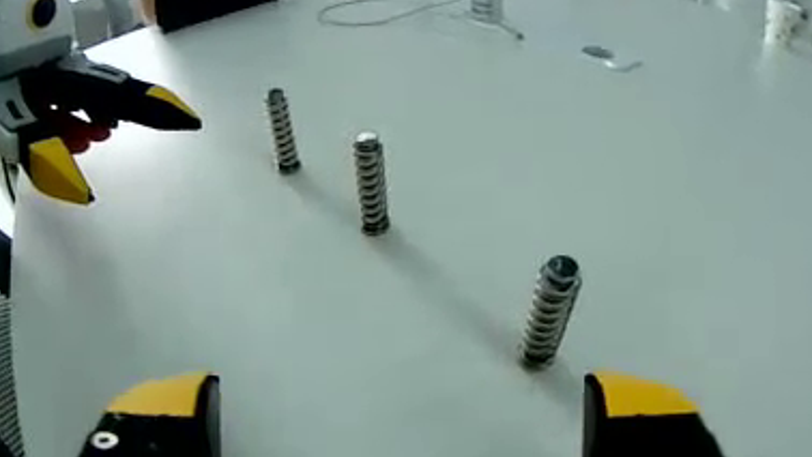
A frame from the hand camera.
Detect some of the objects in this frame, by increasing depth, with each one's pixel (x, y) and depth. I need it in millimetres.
1. metal spring: [555, 297], 145 mm
2. metal spring: [368, 151], 219 mm
3. metal spring: [288, 161], 299 mm

